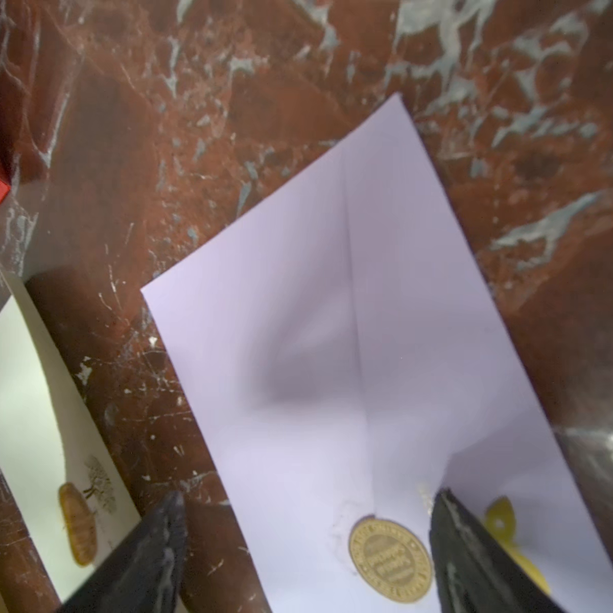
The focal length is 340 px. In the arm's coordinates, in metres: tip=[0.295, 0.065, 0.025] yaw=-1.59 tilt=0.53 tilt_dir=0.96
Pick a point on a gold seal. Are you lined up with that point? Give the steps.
Gold seal: at (390, 556)
Spot straight below the gripper: (332, 467)
Error right in the picture ≈ 0.019 m
Error up in the picture ≈ -0.024 m
Picture right, in the arm's axes = (cos(yaw), sin(yaw)) = (cos(-1.59), sin(-1.59)) = (-0.019, -1.000)
Picture up, in the arm's axes = (-sin(yaw), cos(yaw)) = (1.000, -0.019)
Move = error right * picture right + error up * picture up = 0.019 * (-0.019, -1.000) + (-0.024) * (1.000, -0.019) = (-0.024, -0.019) m
New position = tip + move = (0.295, 0.065) + (-0.024, -0.019) = (0.271, 0.046) m
Length of the move = sqrt((-0.024)^2 + (-0.019)^2) = 0.031 m
Lined up (within 0.02 m)? 0.031 >= 0.02, so no
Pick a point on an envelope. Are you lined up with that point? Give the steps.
Envelope: at (359, 390)
Spot straight below the gripper: (332, 467)
Error right in the picture ≈ 0.009 m
Error up in the picture ≈ 0.025 m
Picture right, in the arm's axes = (cos(yaw), sin(yaw)) = (cos(-1.59), sin(-1.59)) = (-0.019, -1.000)
Picture up, in the arm's axes = (-sin(yaw), cos(yaw)) = (1.000, -0.019)
Move = error right * picture right + error up * picture up = 0.009 * (-0.019, -1.000) + 0.025 * (1.000, -0.019) = (0.025, -0.009) m
New position = tip + move = (0.295, 0.065) + (0.025, -0.009) = (0.320, 0.056) m
Length of the move = sqrt(0.025^2 + (-0.009)^2) = 0.027 m
Lined up (within 0.02 m)? 0.027 >= 0.02, so no
